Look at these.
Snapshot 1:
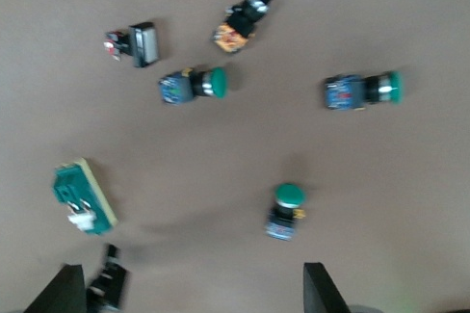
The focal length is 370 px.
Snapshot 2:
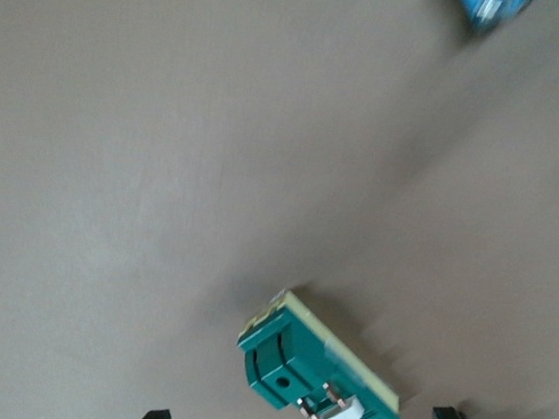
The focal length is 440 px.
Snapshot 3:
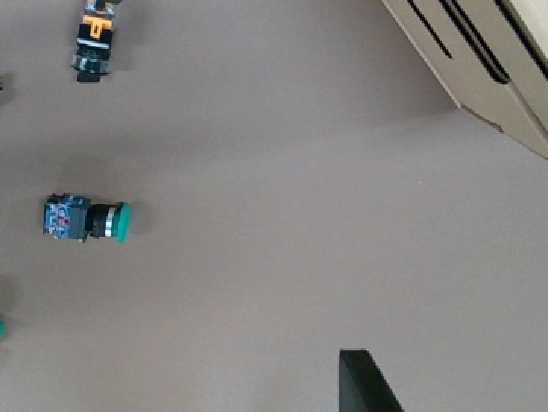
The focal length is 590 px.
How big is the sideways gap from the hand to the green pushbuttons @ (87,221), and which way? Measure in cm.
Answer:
9.8 cm left
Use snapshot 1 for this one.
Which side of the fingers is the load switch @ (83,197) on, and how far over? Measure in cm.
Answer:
18.6 cm left
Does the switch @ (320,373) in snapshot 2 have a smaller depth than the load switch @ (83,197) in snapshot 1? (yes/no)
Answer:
Yes
